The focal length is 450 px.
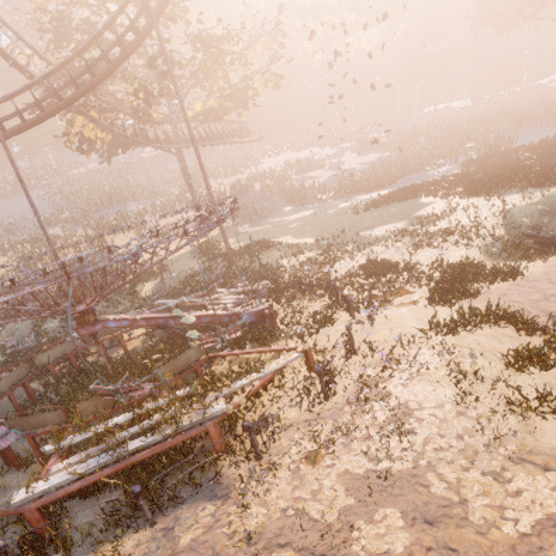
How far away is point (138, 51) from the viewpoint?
31433mm

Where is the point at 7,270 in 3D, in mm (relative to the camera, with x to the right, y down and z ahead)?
(-21712, -351, 36676)

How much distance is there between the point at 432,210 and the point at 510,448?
681 inches

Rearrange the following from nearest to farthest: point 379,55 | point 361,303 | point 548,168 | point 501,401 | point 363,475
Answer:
point 363,475
point 501,401
point 361,303
point 548,168
point 379,55

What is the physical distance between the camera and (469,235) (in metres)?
16.4

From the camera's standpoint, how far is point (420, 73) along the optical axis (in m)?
68.3

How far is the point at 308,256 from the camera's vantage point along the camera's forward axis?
67.0ft

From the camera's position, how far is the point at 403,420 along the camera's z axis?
24.1 feet

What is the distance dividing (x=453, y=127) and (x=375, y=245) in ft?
125

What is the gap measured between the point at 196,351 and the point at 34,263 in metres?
31.1

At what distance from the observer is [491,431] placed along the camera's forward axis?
670 centimetres

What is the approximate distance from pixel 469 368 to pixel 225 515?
5.34m

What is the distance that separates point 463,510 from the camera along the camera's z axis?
5.41 meters

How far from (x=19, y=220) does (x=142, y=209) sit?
47.2 ft

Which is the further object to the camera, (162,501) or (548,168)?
(548,168)

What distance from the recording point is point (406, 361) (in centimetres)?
929

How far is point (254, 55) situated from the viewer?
33435 mm

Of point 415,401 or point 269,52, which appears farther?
point 269,52

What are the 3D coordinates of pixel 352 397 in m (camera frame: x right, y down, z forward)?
(1.39, 2.25, 8.14)

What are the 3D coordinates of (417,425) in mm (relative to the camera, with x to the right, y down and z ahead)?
(2275, 2427, 7068)

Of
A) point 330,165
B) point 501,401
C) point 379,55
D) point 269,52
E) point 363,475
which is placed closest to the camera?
point 363,475

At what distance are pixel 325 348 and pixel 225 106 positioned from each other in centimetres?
2753

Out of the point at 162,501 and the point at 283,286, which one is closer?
the point at 162,501
